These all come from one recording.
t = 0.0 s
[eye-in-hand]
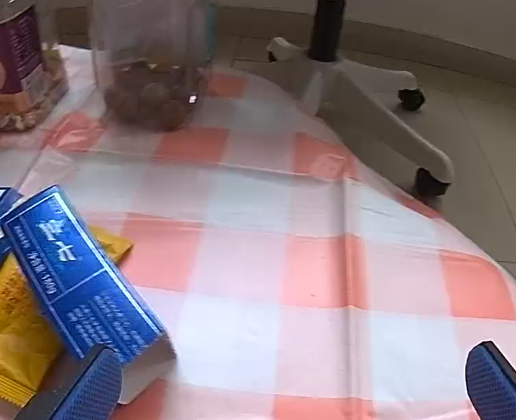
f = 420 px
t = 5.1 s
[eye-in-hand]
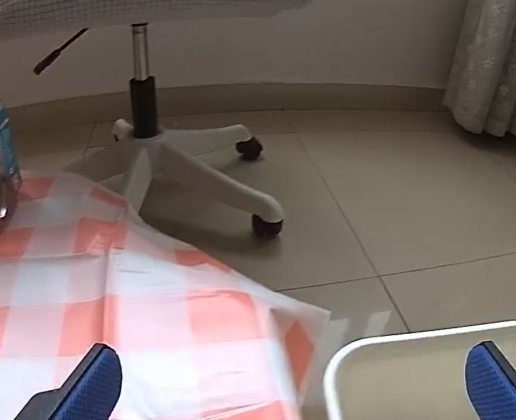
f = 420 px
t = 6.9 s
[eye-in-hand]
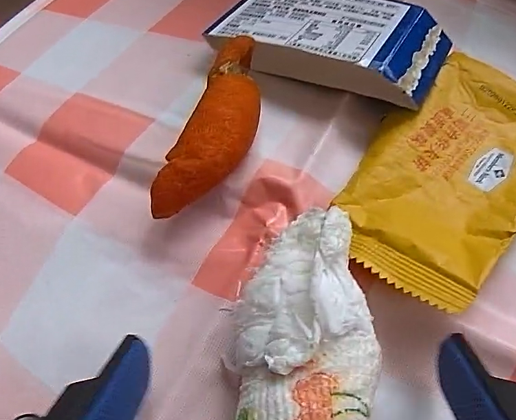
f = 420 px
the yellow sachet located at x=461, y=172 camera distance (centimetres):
15
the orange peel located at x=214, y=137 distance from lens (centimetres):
14
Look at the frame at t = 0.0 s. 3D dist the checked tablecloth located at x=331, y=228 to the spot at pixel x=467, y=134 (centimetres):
78
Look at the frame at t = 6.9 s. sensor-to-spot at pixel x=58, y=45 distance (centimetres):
23
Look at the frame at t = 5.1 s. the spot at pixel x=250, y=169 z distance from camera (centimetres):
105
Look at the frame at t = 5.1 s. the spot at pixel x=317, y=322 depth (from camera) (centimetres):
43
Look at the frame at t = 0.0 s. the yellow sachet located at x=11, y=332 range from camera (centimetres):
22
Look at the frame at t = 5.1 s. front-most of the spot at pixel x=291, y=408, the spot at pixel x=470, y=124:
spot at pixel x=291, y=408
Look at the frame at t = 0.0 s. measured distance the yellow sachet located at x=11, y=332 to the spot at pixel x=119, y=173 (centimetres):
15
